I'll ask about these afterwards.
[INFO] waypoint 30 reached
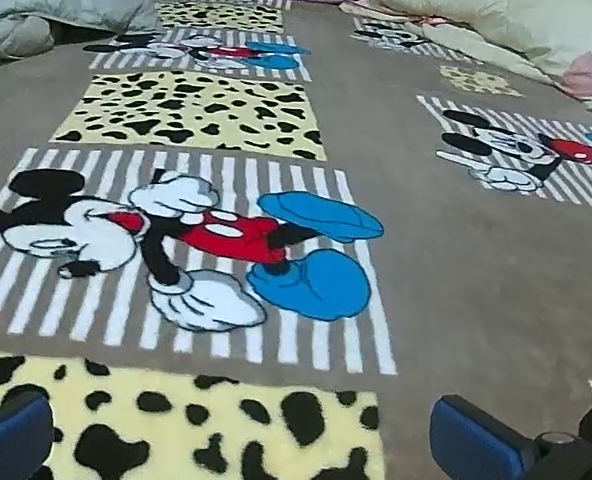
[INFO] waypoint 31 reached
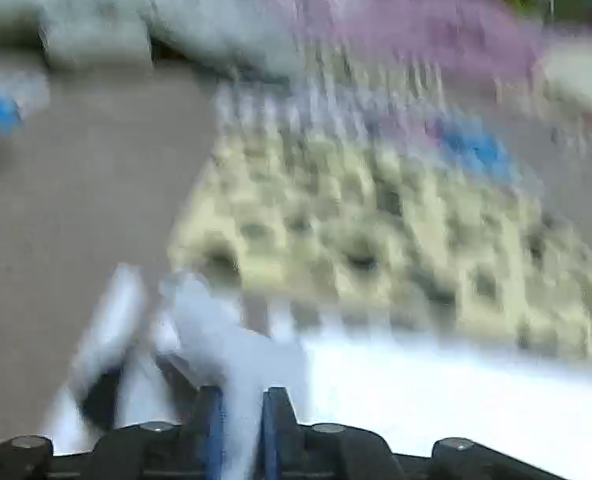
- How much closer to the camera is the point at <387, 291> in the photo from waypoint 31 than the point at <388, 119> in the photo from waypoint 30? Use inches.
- 17.3 inches
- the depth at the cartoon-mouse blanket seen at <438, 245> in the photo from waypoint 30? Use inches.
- ~20.1 inches
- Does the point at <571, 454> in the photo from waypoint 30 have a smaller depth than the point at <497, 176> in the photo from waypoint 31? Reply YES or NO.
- YES
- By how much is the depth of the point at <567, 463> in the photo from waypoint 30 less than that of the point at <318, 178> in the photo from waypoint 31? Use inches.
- 14.0 inches
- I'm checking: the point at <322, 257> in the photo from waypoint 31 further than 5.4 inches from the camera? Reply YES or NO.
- YES
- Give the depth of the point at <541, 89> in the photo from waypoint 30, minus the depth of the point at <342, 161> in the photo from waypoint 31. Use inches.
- 20.6 inches
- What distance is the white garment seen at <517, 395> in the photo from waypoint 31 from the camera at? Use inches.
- ~9.8 inches
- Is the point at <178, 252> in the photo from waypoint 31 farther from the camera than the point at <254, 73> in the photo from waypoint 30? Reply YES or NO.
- NO
